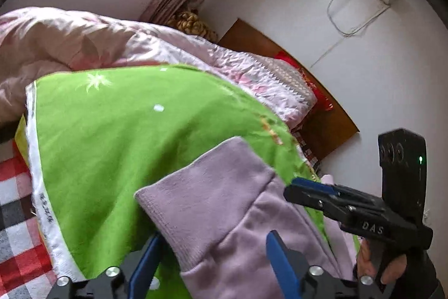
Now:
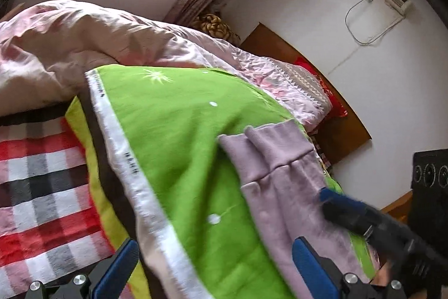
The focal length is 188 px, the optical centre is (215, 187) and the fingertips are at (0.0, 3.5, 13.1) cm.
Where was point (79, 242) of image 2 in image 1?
[35, 282]
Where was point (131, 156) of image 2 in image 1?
[45, 199]
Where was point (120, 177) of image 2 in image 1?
[39, 225]
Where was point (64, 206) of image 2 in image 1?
[17, 243]
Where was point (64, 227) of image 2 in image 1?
[20, 266]
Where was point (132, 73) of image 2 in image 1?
[71, 82]
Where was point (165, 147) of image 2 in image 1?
[84, 181]
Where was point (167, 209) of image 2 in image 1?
[88, 271]
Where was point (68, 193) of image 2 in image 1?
[19, 228]
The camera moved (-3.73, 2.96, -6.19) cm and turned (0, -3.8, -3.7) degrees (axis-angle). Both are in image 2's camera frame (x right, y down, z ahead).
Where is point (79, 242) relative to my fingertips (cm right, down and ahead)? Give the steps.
Match in image 1: (35, 282)
Lens distortion: too large to triangulate
Depth ≈ 20.5 cm
Right of the camera ≈ -19.3 cm
Down from the camera ≈ 7.8 cm
From the fingertips = (right, down, depth) − fingertips = (-19.3, 7.8, 20.5) − (0.0, 3.5, 13.1) = (-19.3, 4.3, 7.4) cm
Between the fingers? no
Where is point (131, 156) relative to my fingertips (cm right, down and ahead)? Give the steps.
Match in image 1: (45, 199)
Lens distortion: too large to triangulate
Depth ≈ 16.5 cm
Right of the camera ≈ -8.0 cm
Down from the camera ≈ -2.9 cm
From the fingertips = (right, down, depth) − fingertips = (-8.0, -2.9, 16.5) − (0.0, 3.5, 13.1) = (-8.0, -6.4, 3.4) cm
Between the fingers? no
